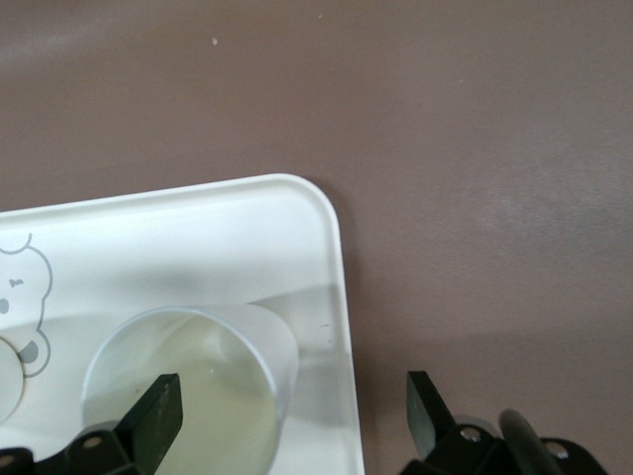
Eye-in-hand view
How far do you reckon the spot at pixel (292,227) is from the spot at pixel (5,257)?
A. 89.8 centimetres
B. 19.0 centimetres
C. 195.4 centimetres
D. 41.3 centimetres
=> B.
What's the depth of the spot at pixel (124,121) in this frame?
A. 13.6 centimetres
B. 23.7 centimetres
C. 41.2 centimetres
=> B.
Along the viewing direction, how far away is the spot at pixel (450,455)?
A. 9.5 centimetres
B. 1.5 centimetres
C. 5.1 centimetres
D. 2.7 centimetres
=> A.
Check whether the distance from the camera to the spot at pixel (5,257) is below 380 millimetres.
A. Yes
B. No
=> A.
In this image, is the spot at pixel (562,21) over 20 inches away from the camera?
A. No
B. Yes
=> A.
